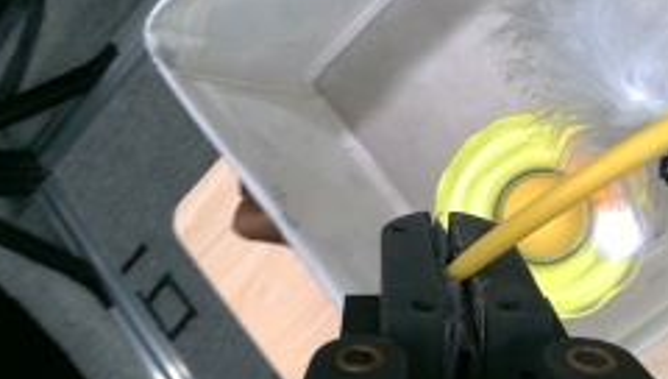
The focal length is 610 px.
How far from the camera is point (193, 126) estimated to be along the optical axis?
1.33 meters

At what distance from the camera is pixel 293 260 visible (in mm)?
523

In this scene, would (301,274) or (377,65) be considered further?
(301,274)

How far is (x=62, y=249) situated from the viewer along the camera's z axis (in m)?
1.43

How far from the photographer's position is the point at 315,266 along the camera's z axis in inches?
11.55

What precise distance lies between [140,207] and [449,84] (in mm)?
1084

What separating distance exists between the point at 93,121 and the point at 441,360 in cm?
149.1

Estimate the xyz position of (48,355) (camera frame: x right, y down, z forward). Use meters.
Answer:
(-0.609, 0.357, 1.326)

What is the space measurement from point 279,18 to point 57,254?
1.18 m

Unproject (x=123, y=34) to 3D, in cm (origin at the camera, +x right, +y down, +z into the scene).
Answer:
(-45.7, -33.7, 140.1)

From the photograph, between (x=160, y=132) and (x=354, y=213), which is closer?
(x=354, y=213)

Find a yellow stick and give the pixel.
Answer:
[608, 165]

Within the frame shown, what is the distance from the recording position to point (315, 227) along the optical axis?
32.2cm

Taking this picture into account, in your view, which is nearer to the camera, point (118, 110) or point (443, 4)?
point (443, 4)

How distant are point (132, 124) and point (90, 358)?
0.57 m

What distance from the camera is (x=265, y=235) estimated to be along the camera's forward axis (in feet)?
1.07

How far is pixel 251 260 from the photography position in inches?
21.25

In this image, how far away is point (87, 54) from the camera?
57.05 inches
